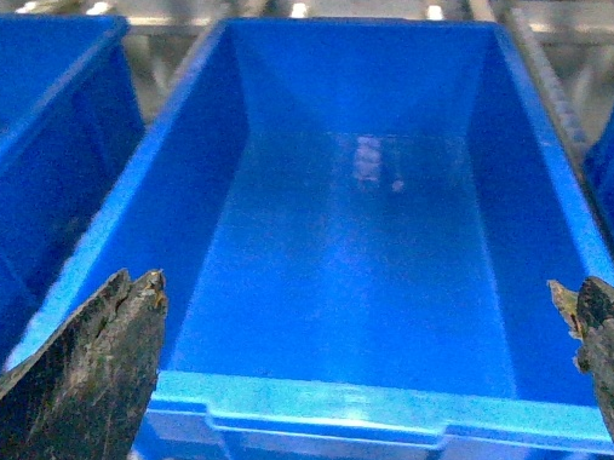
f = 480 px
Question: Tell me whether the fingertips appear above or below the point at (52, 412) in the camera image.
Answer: above

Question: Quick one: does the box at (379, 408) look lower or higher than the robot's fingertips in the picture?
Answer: lower

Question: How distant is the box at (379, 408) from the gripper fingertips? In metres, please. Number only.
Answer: 0.157

